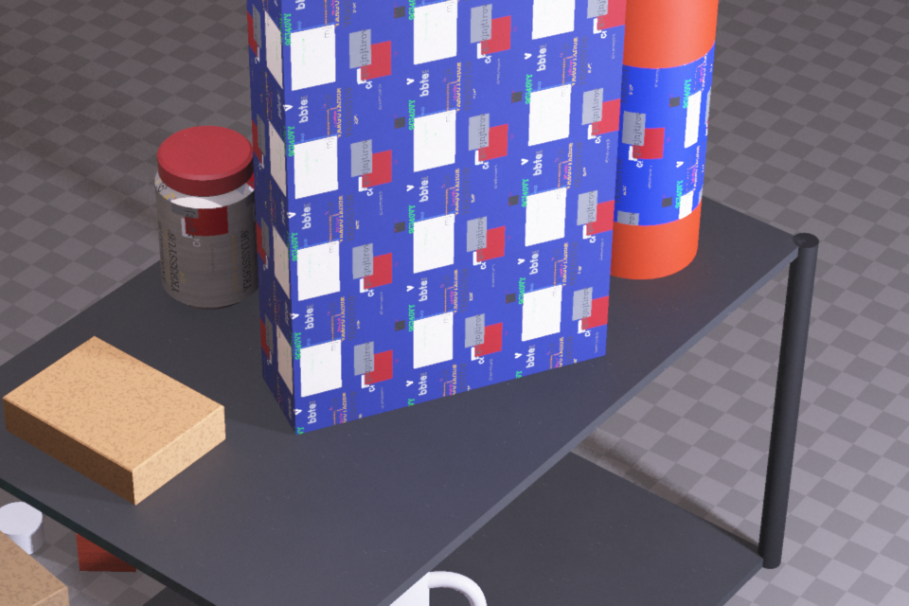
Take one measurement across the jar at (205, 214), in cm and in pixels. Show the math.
True size ≈ 10.8 cm
Opposite edges: (202, 126), (209, 308)
Size in pixels = √((209 - 202)² + (308 - 126)²) = 182 px
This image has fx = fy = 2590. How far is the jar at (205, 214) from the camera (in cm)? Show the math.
Depth = focal length · true size / size in pixels = 2590 · 10.8 / 182 = 153.7 cm
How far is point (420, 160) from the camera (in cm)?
137.3
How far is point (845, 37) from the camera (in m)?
2.316
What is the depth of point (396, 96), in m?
1.343
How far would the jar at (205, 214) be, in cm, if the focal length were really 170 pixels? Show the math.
Depth = focal length · true size / size in pixels = 170 · 10.8 / 182 = 10.1 cm
